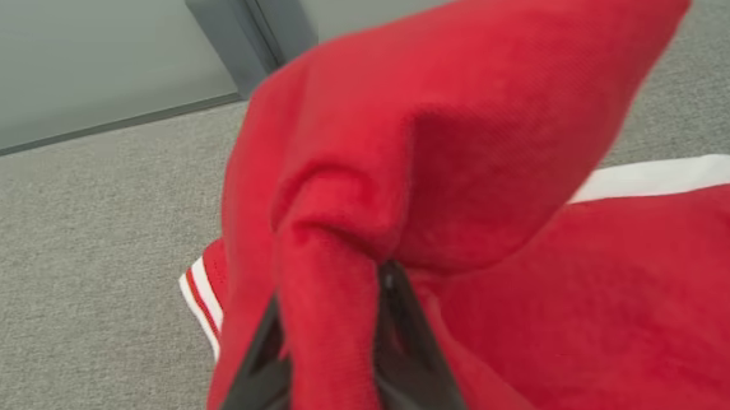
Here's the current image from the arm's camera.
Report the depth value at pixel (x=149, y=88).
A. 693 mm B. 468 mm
A
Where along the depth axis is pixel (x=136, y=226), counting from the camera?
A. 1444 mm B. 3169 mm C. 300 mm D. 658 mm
C
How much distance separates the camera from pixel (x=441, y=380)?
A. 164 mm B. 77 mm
B
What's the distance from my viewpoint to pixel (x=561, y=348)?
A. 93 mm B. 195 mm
B
